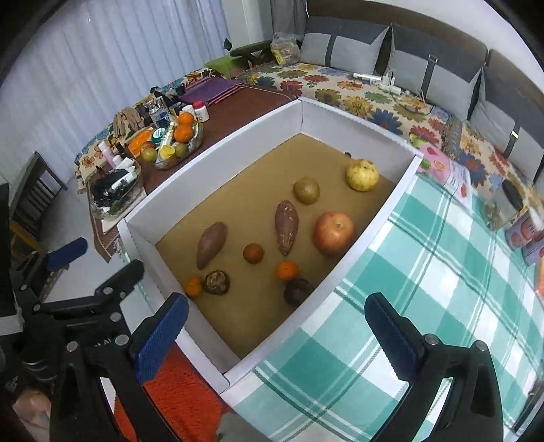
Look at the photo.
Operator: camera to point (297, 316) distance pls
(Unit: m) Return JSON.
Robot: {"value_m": 0.204}
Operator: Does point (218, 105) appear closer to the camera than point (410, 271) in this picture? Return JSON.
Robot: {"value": false}
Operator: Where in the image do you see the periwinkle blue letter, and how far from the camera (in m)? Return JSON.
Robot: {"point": null, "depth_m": null}
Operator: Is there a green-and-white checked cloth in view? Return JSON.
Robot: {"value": true}
